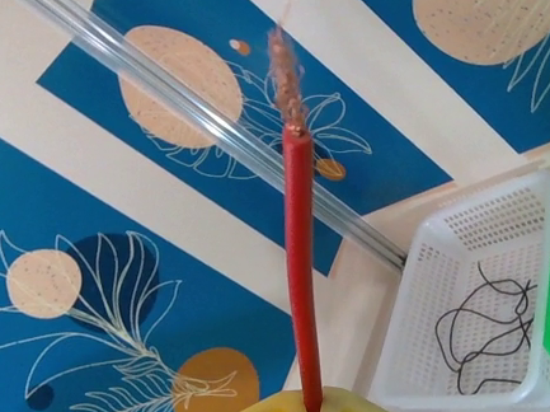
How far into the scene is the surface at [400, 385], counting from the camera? I'd say 0.716 meters.
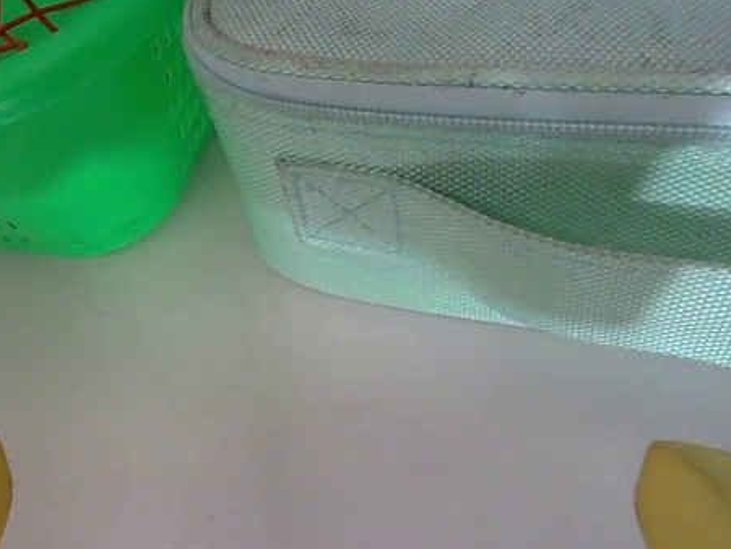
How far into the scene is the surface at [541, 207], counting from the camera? I'd say 0.138 meters.
